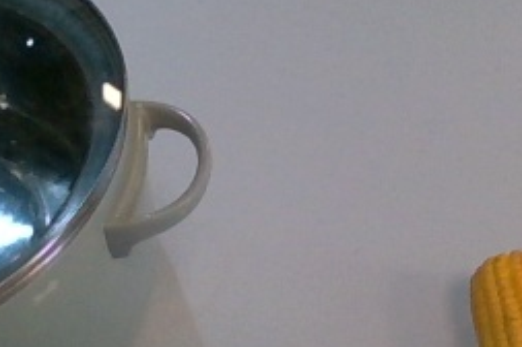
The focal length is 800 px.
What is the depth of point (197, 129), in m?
0.377
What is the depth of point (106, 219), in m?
0.337
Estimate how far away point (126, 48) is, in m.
0.383
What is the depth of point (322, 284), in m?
0.471
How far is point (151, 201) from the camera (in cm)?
34.7
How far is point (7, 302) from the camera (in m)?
0.299
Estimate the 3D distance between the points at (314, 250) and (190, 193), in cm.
17.4
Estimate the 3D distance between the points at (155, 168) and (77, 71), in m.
0.066
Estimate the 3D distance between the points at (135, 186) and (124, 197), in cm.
0.7
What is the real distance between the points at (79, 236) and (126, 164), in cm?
4.2
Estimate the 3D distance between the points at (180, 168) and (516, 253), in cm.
19.0
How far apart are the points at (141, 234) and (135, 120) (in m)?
0.055
